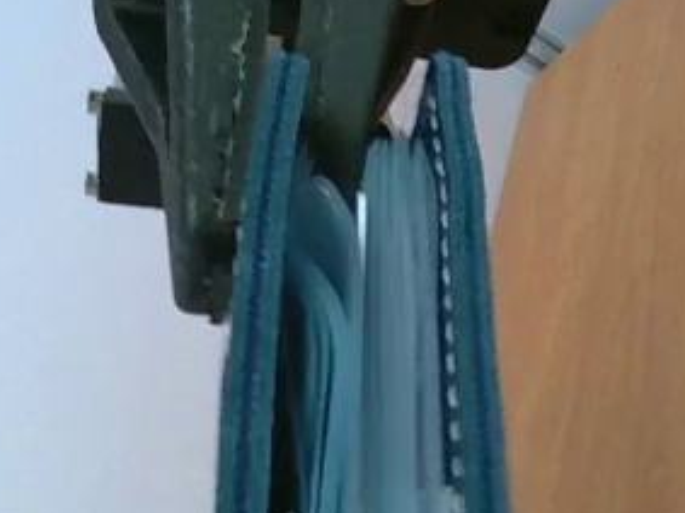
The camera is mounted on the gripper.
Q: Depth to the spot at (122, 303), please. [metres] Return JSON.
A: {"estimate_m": 0.602}
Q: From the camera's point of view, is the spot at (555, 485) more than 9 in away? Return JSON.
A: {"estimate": true}
